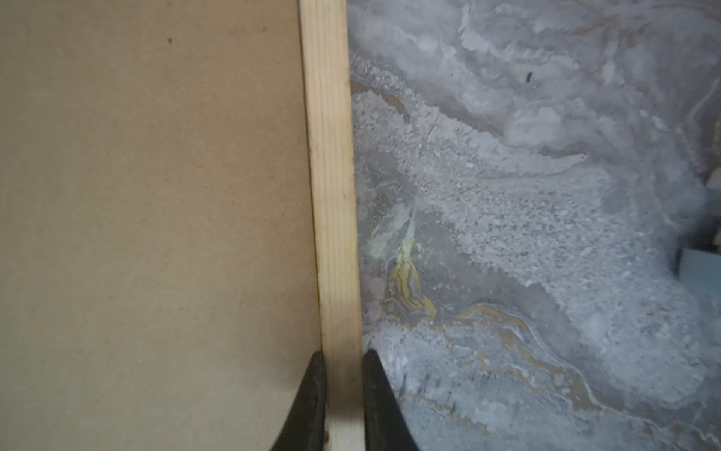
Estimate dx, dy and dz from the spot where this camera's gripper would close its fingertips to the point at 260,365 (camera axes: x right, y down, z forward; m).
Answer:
(-0.034, 0.007, 0.012)

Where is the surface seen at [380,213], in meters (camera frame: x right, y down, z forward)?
(0.017, -0.003, 0.111)

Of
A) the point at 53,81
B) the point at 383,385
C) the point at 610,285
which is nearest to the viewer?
the point at 383,385

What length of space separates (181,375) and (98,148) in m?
0.092

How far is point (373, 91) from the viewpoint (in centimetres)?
10.6

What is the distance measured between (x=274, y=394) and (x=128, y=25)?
14.8 cm

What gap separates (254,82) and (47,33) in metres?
0.079

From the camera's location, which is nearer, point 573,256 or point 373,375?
point 373,375

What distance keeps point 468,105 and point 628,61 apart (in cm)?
6.9

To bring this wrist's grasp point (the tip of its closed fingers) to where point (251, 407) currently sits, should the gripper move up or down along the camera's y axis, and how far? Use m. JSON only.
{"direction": "down", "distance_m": 0.025}

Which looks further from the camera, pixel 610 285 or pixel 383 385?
pixel 610 285

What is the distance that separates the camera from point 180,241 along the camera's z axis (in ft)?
0.330

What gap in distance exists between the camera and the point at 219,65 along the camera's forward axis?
9.5 centimetres

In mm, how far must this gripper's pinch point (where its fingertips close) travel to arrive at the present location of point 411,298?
43

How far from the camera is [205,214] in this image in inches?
3.93

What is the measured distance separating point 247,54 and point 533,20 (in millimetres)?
116

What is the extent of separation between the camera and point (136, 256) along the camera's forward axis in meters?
0.101

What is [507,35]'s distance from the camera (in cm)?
10.4

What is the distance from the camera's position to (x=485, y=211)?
0.367 feet

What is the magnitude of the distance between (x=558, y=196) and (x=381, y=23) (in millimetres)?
104

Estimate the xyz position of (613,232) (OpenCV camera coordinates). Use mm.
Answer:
(123, 5, 114)

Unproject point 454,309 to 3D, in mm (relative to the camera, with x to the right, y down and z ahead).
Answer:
(52, 39, 117)

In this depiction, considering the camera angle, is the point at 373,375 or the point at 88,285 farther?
the point at 88,285

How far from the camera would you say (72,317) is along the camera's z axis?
10.3 cm

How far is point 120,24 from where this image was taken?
0.309ft

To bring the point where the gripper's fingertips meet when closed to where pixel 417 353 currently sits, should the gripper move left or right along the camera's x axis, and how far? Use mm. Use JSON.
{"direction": "right", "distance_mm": 36}

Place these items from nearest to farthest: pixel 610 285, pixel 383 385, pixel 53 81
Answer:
pixel 383 385 < pixel 53 81 < pixel 610 285
